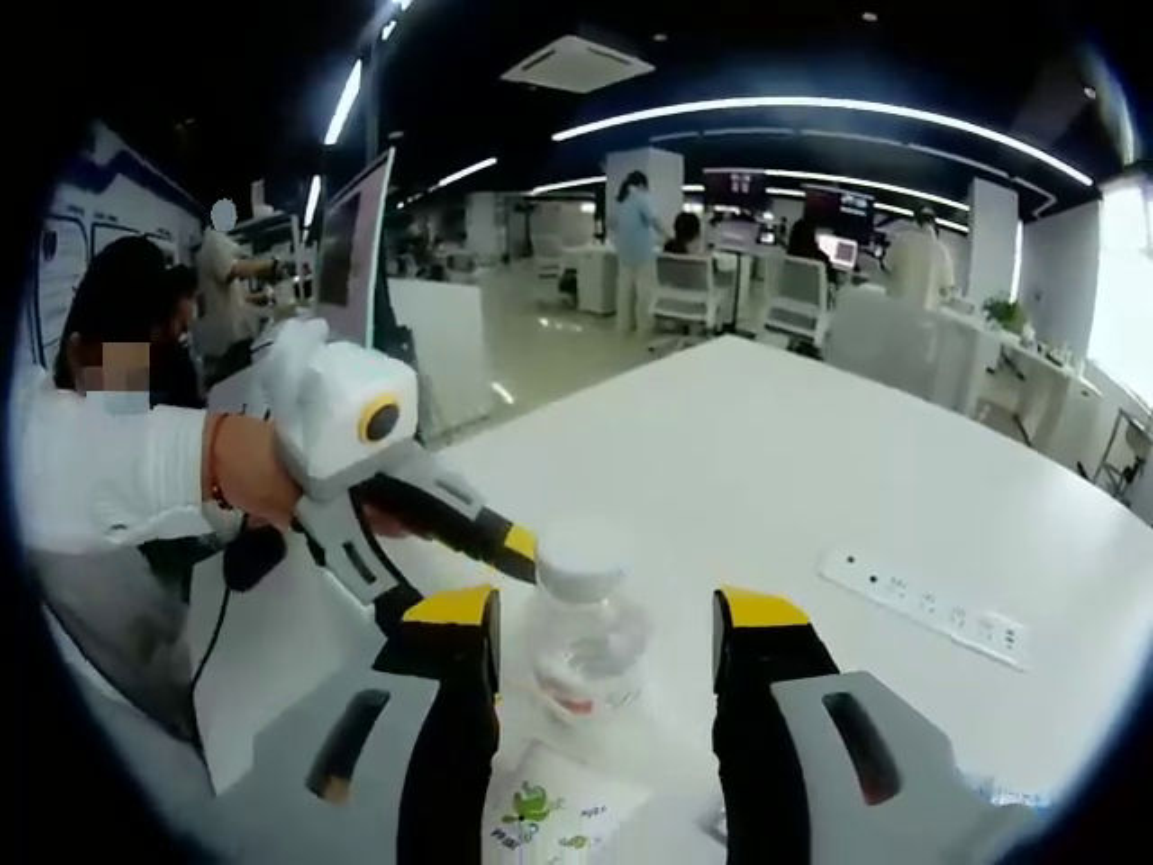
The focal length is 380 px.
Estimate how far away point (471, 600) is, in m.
0.090
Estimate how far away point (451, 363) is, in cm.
186.8
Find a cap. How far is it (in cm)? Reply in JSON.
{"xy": [582, 550], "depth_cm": 12.0}
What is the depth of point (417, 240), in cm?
448.2
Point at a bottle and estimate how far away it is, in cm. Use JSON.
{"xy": [590, 631], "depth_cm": 12.6}
